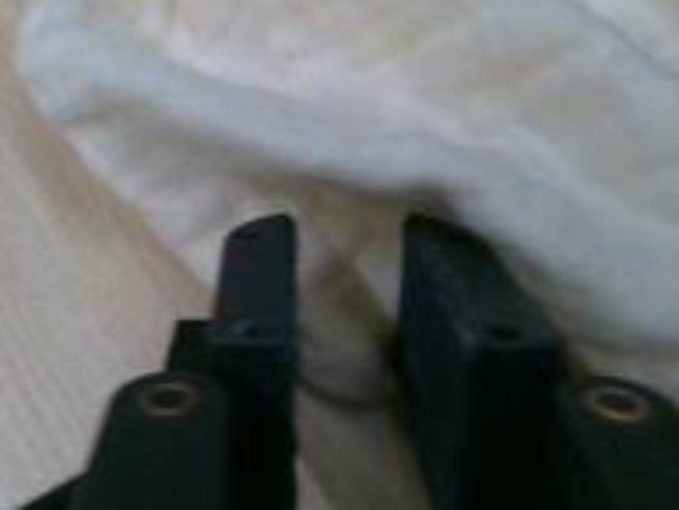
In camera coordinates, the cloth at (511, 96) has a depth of 86 millimetres.
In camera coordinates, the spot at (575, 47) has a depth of 83 millimetres.
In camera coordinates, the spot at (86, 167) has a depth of 126 millimetres.
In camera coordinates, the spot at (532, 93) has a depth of 85 millimetres.
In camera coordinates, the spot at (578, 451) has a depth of 65 millimetres.
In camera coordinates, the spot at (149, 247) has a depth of 119 millimetres.
